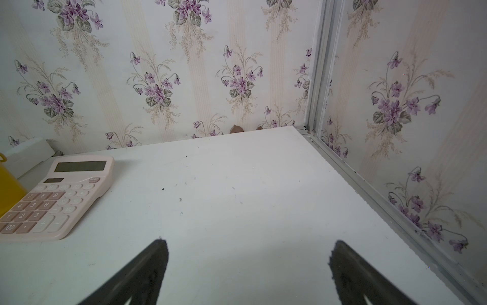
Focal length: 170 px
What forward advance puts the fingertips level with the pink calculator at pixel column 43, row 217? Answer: 4.8 in.
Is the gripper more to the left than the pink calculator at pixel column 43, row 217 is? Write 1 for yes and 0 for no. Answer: 0
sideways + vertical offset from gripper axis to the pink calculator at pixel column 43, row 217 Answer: 11.9 in to the left, 4.2 in down.
